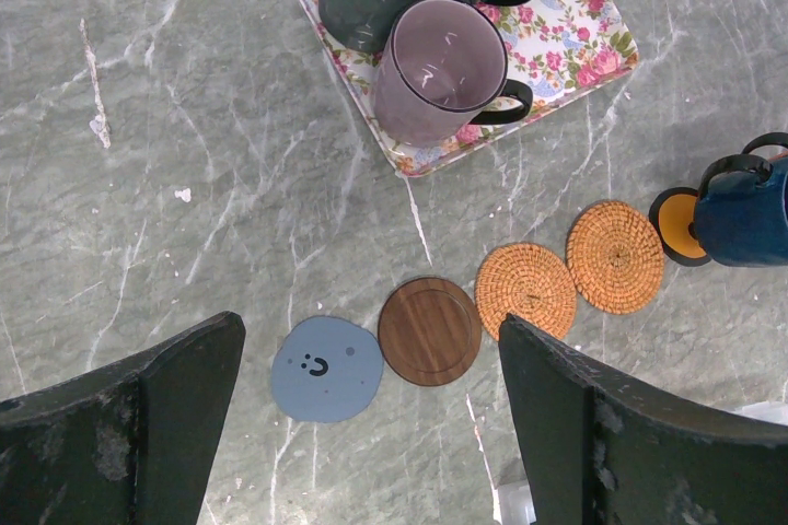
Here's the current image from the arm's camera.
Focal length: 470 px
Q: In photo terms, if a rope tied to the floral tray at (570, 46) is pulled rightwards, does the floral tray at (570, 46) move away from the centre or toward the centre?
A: away from the centre
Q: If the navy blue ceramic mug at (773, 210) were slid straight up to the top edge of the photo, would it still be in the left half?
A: no
